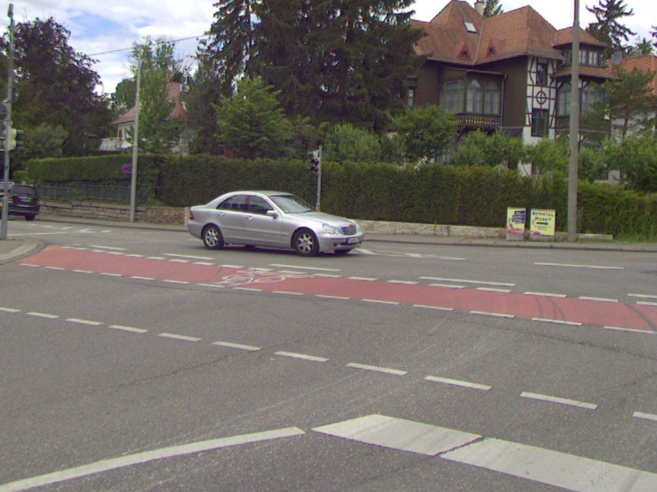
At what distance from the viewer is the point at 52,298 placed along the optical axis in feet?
28.4

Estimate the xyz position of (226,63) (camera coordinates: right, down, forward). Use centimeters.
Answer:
(-851, -1455, 5713)

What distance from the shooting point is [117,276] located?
10739 millimetres

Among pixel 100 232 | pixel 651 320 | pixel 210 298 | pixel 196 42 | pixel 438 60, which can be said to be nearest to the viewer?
pixel 651 320

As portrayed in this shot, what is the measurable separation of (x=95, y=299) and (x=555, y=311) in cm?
546

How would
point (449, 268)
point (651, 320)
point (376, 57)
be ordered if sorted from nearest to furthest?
point (651, 320)
point (449, 268)
point (376, 57)

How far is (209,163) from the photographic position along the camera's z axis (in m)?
32.4

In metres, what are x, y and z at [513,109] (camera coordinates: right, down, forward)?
(13.30, -9.60, 52.38)

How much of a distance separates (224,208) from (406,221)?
12656 millimetres

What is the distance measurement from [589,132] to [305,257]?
122 ft

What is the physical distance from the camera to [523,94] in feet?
170

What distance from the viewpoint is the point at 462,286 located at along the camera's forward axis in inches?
409

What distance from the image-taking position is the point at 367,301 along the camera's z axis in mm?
8795

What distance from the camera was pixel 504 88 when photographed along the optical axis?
175 ft

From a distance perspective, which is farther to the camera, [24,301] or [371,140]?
[371,140]

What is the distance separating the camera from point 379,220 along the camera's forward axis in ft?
93.6

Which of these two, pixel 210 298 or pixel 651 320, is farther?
pixel 210 298

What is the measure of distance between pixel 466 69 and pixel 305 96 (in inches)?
660

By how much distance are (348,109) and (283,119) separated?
16.0 ft

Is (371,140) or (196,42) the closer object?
(371,140)

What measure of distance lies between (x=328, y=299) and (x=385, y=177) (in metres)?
20.2

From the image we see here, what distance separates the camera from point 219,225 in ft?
55.1

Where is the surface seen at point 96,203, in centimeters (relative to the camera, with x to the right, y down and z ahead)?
(-1220, -209, 3598)
